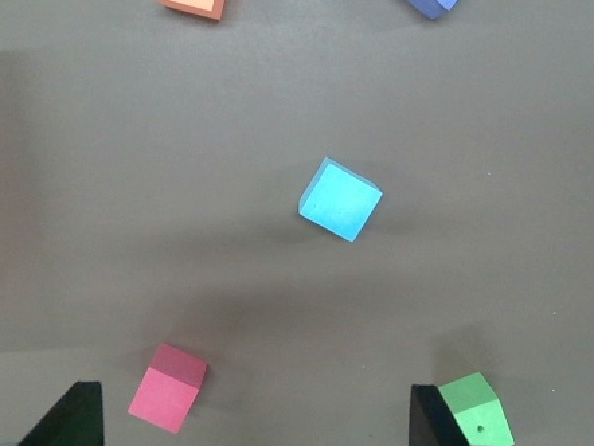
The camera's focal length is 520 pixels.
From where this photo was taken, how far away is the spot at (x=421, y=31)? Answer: around 21.2 inches
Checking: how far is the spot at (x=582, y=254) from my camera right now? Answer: around 23.5 inches
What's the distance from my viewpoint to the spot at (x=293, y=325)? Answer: around 23.9 inches
